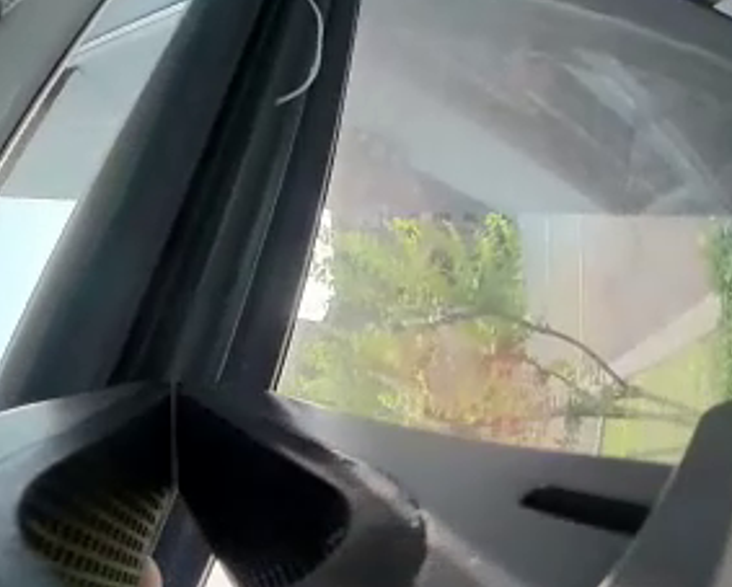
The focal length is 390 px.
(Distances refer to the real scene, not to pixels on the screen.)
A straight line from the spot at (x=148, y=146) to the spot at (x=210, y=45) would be three inches long.
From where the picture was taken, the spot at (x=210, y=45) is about seven inches away.
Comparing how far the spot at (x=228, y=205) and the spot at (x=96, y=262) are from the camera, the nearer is the spot at (x=96, y=262).
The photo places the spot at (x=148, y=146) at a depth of six inches.
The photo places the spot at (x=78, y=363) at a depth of five inches.
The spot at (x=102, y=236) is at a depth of five inches.
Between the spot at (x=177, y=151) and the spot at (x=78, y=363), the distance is four inches.
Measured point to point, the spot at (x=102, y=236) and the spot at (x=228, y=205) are two inches apart.
